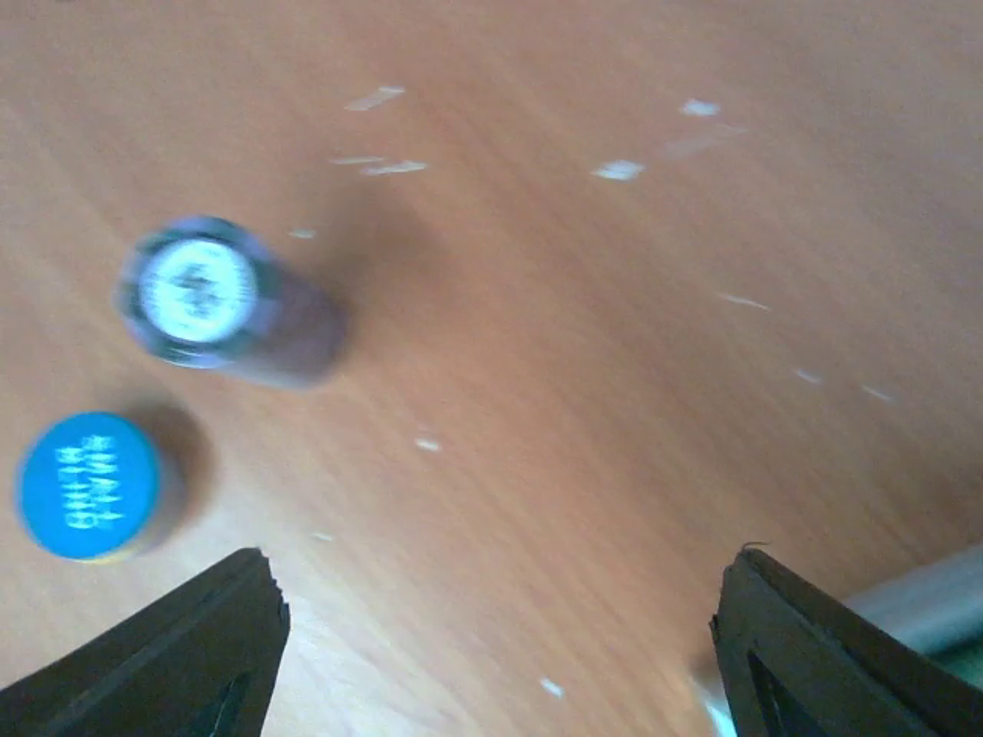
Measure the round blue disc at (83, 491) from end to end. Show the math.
Actual size ≈ 4.8 cm
Edges: (36, 539), (142, 433)
Apparent size = √((142 - 36)² + (539 - 433)²) = 150 px
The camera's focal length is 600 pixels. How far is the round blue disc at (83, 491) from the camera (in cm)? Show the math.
Depth = focal length × actual size / apparent size = 600 × 4.8 / 150 = 19.2 cm
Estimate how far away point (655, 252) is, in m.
0.219
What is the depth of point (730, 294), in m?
0.217
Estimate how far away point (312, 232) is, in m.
0.226
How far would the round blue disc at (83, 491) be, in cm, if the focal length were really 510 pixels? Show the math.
Depth = focal length × actual size / apparent size = 510 × 4.8 / 150 = 16.3 cm
